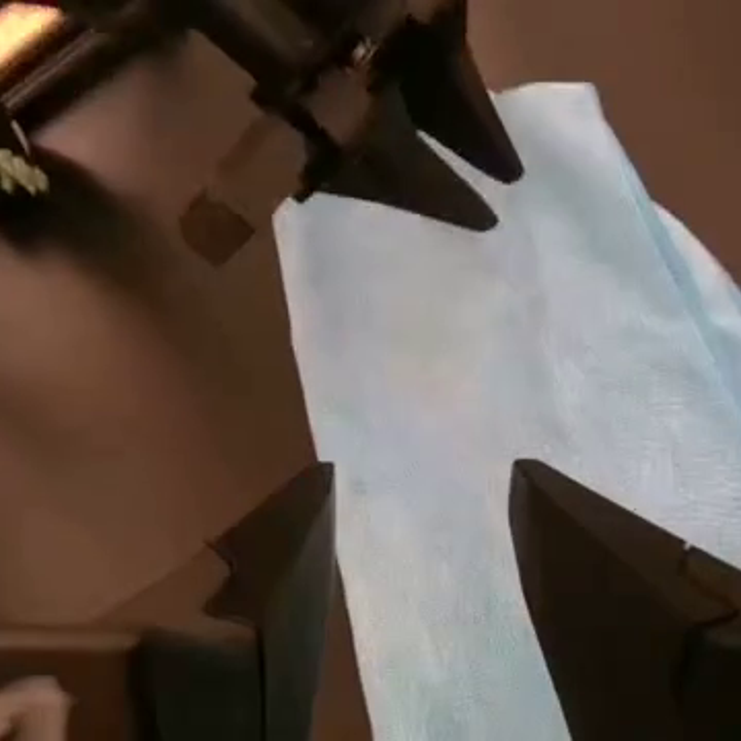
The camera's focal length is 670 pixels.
Question: Is the towel seen at (556, 340) within a radius of 0.3 m around the gripper fingertips?
Answer: Yes

